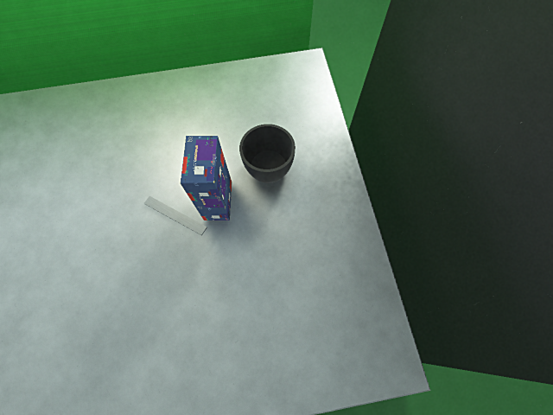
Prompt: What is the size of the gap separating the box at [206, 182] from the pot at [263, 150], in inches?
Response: ~1 inch

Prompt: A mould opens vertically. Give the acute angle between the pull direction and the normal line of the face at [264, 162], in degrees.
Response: ~0 degrees

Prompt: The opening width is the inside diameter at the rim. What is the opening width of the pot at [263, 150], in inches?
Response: ~4 inches

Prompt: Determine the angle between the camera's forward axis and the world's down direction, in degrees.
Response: ~22 degrees

